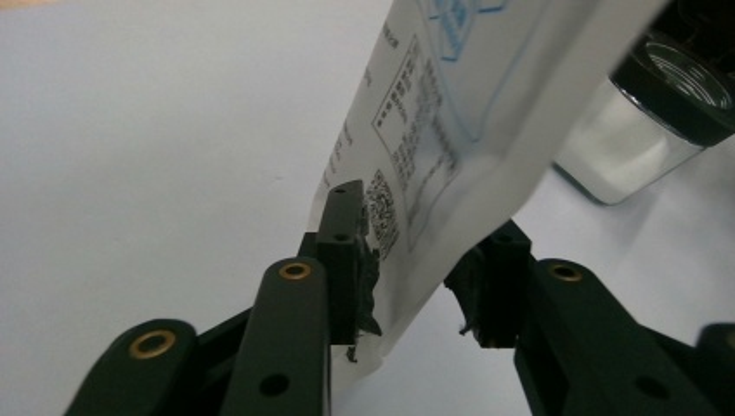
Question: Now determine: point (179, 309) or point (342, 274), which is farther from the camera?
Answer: point (179, 309)

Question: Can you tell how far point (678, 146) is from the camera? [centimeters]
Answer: roughly 21 cm

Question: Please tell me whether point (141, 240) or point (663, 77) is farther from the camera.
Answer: point (663, 77)

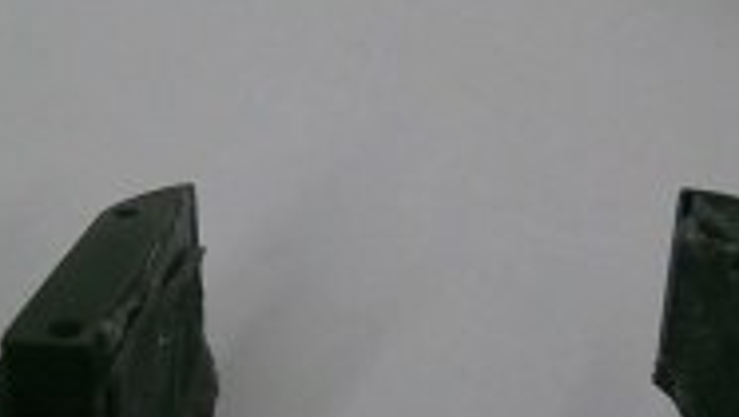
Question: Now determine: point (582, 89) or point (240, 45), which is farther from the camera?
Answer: point (582, 89)

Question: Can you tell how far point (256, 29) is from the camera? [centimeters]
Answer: roughly 18 cm

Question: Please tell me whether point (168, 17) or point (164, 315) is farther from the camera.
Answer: point (168, 17)

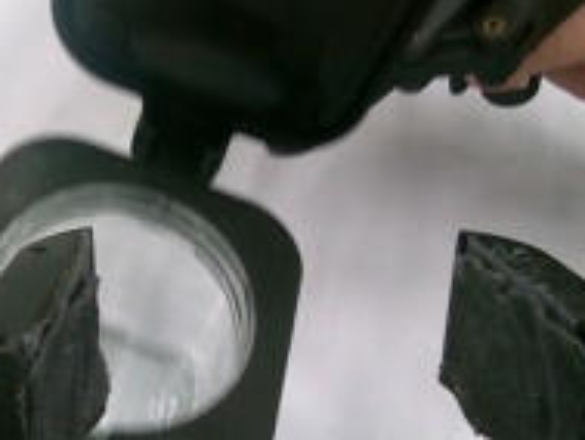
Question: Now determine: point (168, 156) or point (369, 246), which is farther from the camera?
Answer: point (369, 246)

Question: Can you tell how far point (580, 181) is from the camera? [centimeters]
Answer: roughly 37 cm

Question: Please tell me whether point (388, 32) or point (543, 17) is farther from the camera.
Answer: point (543, 17)

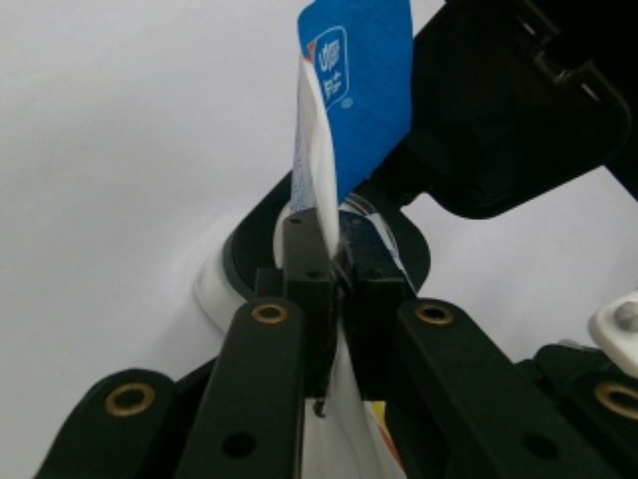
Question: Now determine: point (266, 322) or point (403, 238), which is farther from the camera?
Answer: point (403, 238)

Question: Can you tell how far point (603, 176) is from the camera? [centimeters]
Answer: roughly 42 cm

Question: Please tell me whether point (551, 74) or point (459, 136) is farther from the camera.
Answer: point (459, 136)

